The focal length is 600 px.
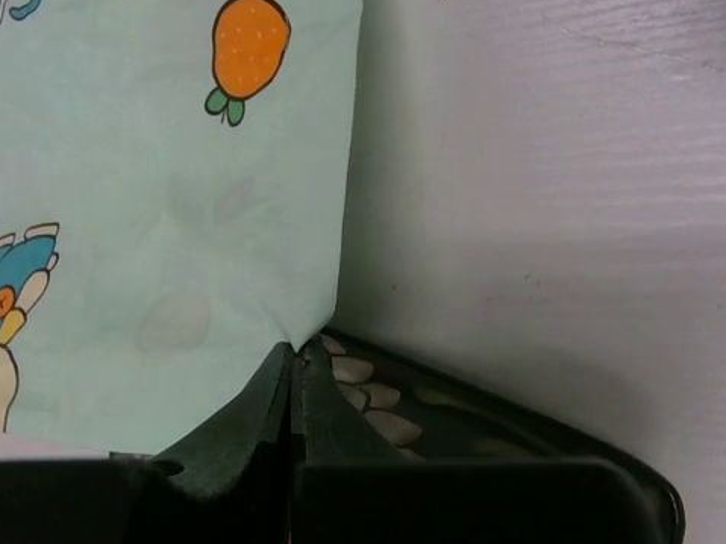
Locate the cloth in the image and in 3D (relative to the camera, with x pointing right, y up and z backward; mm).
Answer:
(137,135), at (-86, 52, -221)

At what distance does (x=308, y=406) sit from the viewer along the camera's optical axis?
9.8cm

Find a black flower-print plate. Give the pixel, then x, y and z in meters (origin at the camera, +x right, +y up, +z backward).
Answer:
[438,415], at (0.021, -0.041, -0.173)

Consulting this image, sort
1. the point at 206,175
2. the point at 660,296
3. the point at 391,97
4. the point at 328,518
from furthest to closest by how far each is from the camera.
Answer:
the point at 206,175 → the point at 391,97 → the point at 660,296 → the point at 328,518

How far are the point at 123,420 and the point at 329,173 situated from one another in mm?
132

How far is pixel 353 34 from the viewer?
0.17 metres

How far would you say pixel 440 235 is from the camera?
0.590 feet

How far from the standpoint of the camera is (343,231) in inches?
7.63

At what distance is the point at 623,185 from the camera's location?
156 millimetres

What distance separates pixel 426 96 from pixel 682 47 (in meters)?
0.06

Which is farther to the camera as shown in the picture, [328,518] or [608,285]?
[608,285]

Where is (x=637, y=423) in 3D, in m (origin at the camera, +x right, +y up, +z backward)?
(0.073, -0.041, -0.165)

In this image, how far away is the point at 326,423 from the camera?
0.299 feet

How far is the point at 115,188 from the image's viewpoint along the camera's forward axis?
0.754 ft

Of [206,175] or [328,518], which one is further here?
[206,175]

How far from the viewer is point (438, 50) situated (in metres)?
0.17

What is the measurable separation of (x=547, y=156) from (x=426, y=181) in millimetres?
34

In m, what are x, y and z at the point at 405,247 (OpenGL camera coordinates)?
(0.013, 0.007, -0.185)

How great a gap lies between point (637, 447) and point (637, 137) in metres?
0.08
